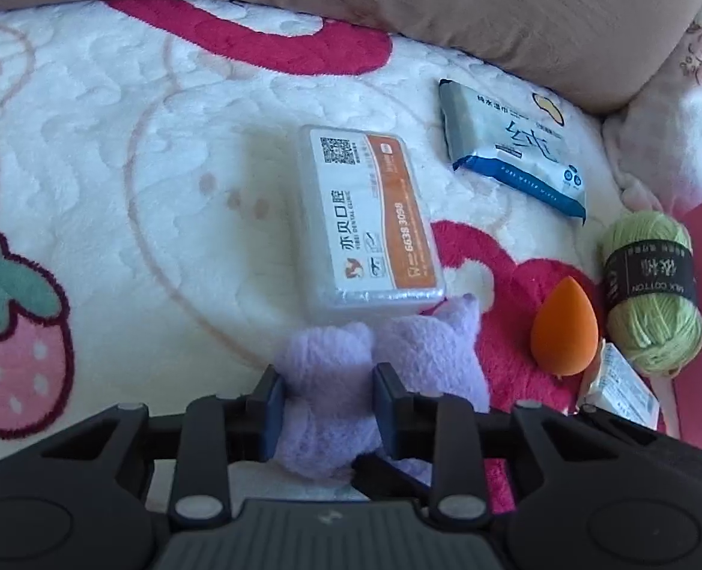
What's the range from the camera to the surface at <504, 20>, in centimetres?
27.7 centimetres
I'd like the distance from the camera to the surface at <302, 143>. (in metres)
0.191 metres
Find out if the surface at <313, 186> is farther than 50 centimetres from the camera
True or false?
False
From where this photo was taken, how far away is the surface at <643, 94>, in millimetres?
361 millimetres
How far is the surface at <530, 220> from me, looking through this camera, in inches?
11.1 inches
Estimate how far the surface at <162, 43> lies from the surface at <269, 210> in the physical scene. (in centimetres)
11.8 centimetres
